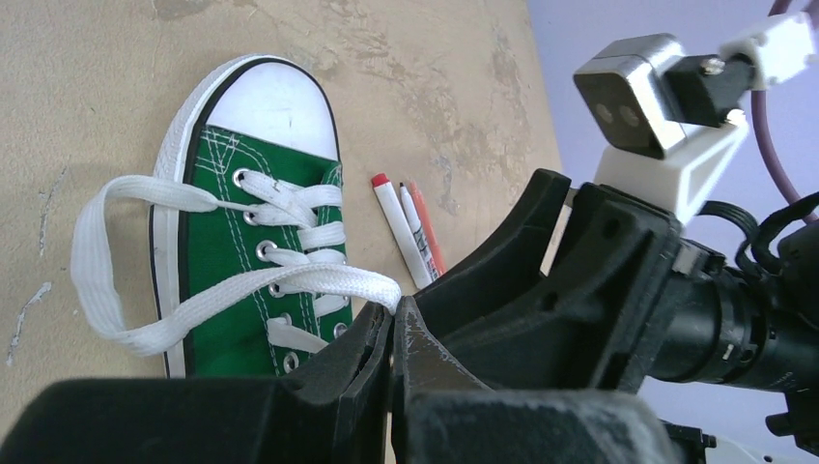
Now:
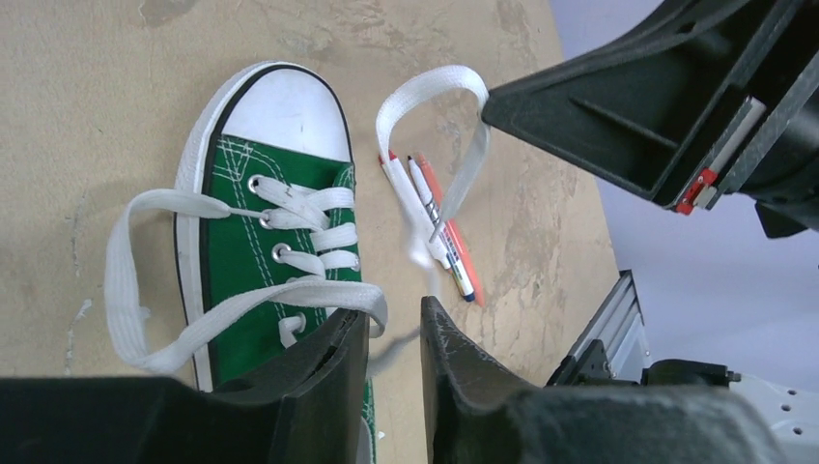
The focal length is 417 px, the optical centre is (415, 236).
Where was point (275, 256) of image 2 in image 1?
[260, 254]
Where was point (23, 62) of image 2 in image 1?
[23, 30]
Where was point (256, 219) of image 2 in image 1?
[240, 214]
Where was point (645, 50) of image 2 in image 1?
moved
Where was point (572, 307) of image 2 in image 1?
hidden
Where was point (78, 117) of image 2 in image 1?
[72, 93]
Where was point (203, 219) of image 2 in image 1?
[183, 212]
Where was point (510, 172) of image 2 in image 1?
[496, 213]
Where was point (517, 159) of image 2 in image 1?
[503, 202]
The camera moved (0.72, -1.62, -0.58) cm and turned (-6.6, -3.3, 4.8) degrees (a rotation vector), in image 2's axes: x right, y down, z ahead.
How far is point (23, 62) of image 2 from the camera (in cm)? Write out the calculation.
In image 1: (23, 30)
Lens distortion: small
Corrected for the turn = (23, 30) rotated by (6.6, 3.3, -4.8) degrees = (27, 13)
Disparity in y = 13 - 62 = -49 px
Pixels from centre = 13 - 236 = -223 px
Depth = (focal length · move down - pixels from centre · move ahead) / disparity = (417 · (-1.62) - (-223) · (-0.58)) / (-49) = (-675.54 - 129.34) / (-49) = -804.88 / (-49) = 16.4 cm
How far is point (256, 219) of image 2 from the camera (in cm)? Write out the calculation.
In image 1: (240, 214)
Lens distortion: small
Corrected for the turn = (240, 214) rotated by (6.6, 3.3, -4.8) degrees = (263, 180)
Disparity in y = 180 - 219 = -39 px
Pixels from centre = 180 - 236 = -56 px
Depth = (focal length · move down - pixels from centre · move ahead) / disparity = (417 · (-1.62) - (-56) · (-0.58)) / (-39) = (-675.54 - 32.48) / (-39) = -708.02 / (-39) = 18.2 cm
